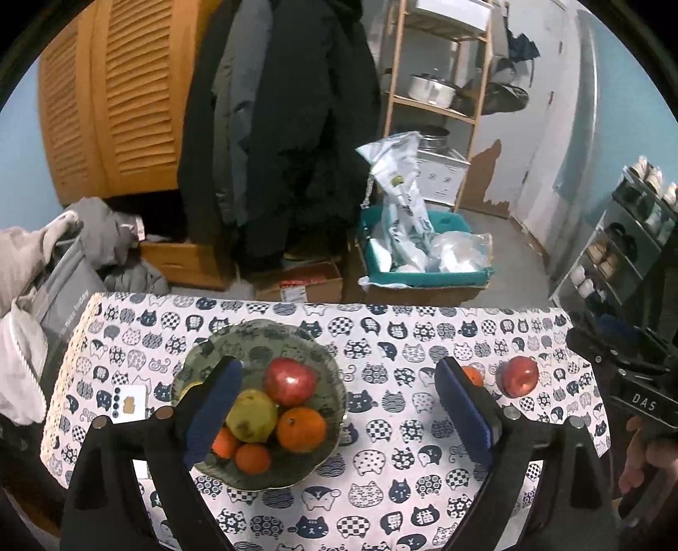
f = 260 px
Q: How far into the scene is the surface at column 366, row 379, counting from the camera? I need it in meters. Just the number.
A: 0.357
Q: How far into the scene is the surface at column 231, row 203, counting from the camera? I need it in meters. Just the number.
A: 0.566
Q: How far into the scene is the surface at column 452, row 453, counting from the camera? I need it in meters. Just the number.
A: 0.301
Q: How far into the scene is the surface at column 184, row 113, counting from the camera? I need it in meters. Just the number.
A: 0.454
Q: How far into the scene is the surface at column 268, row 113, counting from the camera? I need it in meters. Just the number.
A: 0.420
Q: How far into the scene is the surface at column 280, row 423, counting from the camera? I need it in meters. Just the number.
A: 0.281
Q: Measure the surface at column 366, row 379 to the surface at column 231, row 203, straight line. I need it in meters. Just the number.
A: 0.492
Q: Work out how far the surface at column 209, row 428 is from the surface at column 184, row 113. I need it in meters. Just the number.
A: 0.694
